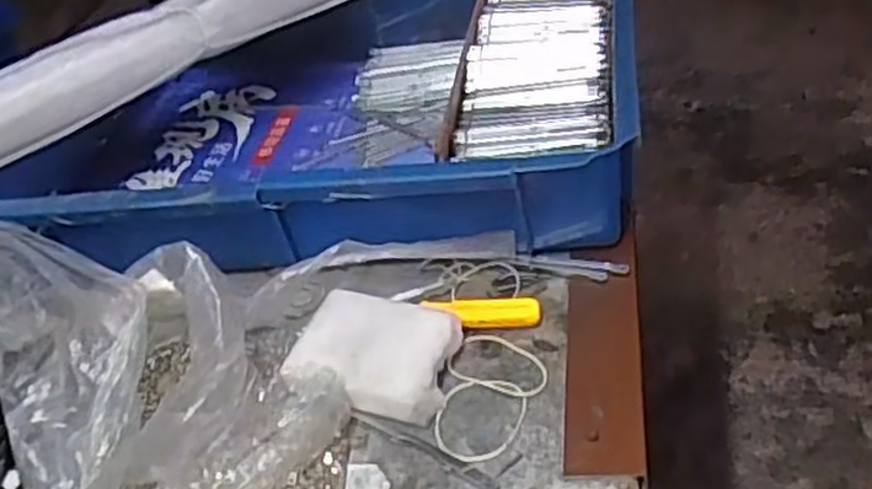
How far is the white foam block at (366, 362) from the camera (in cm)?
46.2
